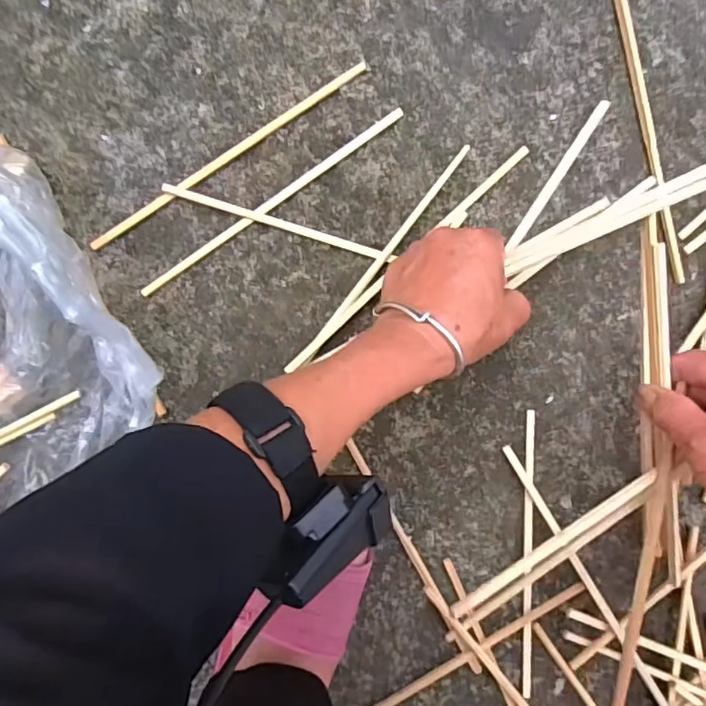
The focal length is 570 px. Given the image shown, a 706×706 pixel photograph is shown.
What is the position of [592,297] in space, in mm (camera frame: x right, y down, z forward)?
(176, -41, 415)

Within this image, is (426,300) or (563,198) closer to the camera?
(426,300)

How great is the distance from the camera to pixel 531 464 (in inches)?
16.92

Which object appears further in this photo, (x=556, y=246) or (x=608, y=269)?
(x=608, y=269)

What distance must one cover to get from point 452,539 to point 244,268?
0.867ft

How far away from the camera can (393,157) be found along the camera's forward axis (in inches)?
15.97

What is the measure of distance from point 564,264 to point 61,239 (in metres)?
0.34

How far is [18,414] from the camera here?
1.382 ft

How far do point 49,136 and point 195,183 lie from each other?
111 millimetres

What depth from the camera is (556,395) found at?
42.6cm

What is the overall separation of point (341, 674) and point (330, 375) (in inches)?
12.33

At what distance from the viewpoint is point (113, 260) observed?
1.384ft

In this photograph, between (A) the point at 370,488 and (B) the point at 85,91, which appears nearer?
(A) the point at 370,488

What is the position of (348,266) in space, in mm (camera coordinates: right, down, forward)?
(-4, -64, 418)

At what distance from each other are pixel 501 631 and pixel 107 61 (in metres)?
0.52

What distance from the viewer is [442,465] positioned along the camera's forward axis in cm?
43.7

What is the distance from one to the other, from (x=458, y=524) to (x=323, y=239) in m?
0.24

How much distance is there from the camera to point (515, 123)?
39.9 cm

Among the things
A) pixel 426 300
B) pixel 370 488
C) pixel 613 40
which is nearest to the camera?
pixel 370 488

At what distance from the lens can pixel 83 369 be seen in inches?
16.57

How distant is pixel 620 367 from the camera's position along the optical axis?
16.62 inches

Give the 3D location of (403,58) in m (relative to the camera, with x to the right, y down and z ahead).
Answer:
(0.035, -0.206, 0.396)

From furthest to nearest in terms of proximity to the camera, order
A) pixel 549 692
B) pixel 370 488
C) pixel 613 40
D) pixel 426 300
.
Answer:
pixel 549 692, pixel 613 40, pixel 426 300, pixel 370 488
